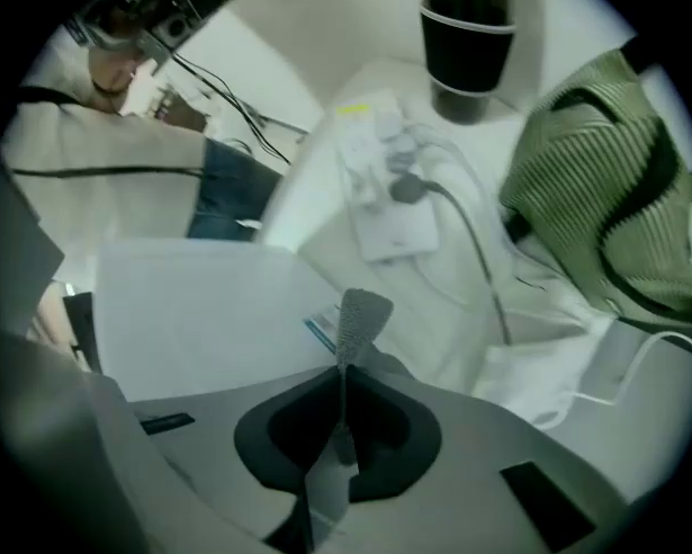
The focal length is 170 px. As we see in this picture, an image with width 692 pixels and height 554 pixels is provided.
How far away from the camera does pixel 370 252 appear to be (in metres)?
0.20

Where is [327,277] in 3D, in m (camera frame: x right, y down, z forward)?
(-0.026, 0.001, 0.243)

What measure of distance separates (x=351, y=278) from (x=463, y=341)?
168mm

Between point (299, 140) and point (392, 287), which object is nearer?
point (392, 287)

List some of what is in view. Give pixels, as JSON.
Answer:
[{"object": "white power strip", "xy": [380, 182]}, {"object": "small grey cloth", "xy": [361, 314]}, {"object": "microwave", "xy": [200, 318]}]

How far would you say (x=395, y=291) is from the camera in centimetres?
21.1

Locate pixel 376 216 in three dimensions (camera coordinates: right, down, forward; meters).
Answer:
(0.035, -0.070, 0.191)

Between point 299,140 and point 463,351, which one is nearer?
point 463,351

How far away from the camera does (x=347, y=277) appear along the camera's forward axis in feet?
0.76

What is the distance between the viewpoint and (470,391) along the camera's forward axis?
180mm

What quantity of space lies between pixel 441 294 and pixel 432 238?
0.07 m

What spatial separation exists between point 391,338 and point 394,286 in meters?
0.07

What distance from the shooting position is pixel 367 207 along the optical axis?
19.6cm

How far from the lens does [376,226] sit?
19.3cm

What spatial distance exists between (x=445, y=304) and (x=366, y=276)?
105mm

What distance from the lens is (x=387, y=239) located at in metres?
0.19

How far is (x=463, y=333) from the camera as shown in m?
0.18
